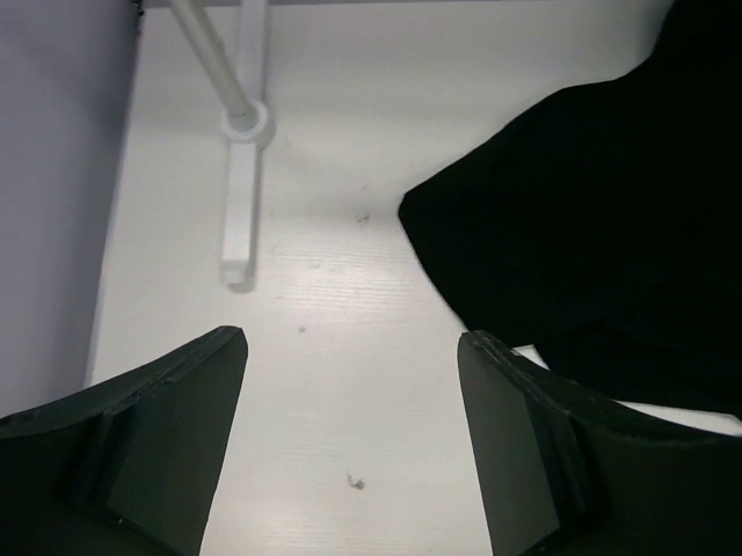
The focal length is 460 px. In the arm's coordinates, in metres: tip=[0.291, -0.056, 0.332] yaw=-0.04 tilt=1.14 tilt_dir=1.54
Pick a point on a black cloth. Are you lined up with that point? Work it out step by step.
Black cloth: pixel (577, 238)
Where the gripper would land if lowered vertically: (370, 383)
Offset right in the image ≈ 0.209 m
Offset up in the image ≈ 0.139 m
Image right, in the arm's axes = (cos(yaw), sin(yaw)) = (cos(-0.04), sin(-0.04)) = (0.999, -0.040)
Image up, in the arm's axes = (-sin(yaw), cos(yaw)) = (0.040, 0.999)
Move = offset right × image right + offset up × image up = 0.209 × (0.999, -0.040) + 0.139 × (0.040, 0.999) = (0.214, 0.131) m
Goal = tip + move = (0.291, -0.056) + (0.214, 0.131) = (0.505, 0.075) m
Distance to move = √(0.214² + 0.131²) = 0.251 m
Lined up (within 0.02 m)? 0.251 ≥ 0.02, so no
